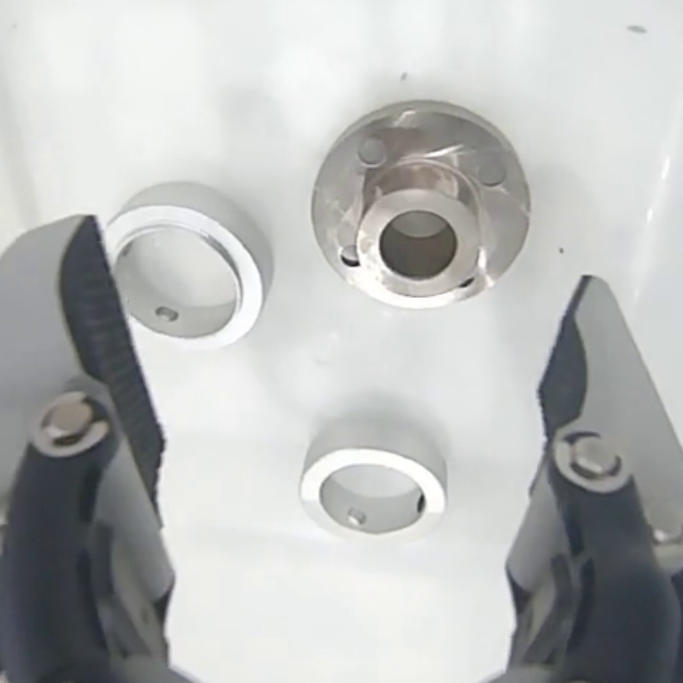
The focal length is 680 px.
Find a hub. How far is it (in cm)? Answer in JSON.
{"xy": [422, 221], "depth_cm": 16.1}
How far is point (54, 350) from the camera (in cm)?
10.1
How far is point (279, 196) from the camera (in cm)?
18.4
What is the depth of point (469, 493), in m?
0.231
